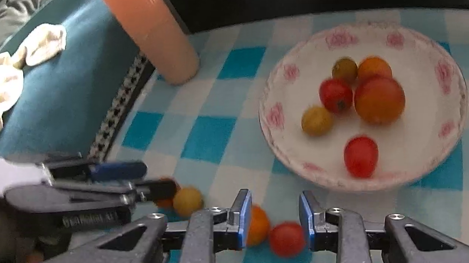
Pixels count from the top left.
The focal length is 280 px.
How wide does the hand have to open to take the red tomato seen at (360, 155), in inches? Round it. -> 1
